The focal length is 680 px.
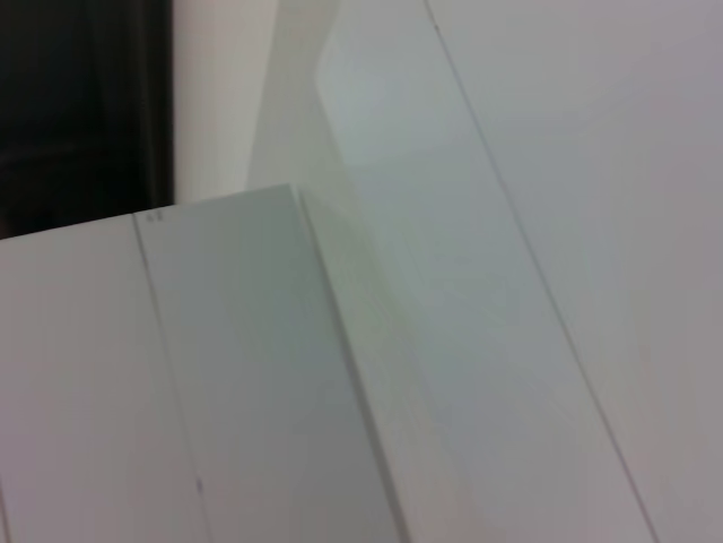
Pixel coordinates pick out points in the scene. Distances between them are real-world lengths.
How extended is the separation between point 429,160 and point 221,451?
0.800 metres

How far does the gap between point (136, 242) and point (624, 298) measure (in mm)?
1157

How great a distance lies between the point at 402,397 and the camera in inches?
48.03

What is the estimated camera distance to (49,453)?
4.448ft

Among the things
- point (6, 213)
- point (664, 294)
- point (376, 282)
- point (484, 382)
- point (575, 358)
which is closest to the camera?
point (664, 294)

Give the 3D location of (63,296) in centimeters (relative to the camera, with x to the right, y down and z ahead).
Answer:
(-64.5, 4.8, 145.6)

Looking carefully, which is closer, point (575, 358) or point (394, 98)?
point (575, 358)

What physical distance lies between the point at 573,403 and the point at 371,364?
0.631 meters

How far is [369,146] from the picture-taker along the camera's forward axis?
1.106 metres

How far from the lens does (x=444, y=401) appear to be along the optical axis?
105.5 centimetres

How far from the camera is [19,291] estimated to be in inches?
56.96

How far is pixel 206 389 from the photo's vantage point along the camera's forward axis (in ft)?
4.719

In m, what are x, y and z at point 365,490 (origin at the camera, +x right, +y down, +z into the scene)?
(-0.008, 0.447, 1.420)

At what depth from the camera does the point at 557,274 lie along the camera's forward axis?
0.729m

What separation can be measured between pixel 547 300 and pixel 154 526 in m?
0.967

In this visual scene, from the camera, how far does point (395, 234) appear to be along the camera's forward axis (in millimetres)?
1088

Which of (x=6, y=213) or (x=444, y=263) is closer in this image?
(x=444, y=263)

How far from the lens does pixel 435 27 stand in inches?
33.31

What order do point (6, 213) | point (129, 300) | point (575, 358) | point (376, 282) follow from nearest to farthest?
point (575, 358) < point (376, 282) < point (129, 300) < point (6, 213)

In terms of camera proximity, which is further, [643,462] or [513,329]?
[513,329]

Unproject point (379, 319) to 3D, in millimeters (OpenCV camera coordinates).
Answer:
(18, 83, 1247)

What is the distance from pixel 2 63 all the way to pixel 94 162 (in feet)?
2.906

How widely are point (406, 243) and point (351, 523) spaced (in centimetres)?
65.4
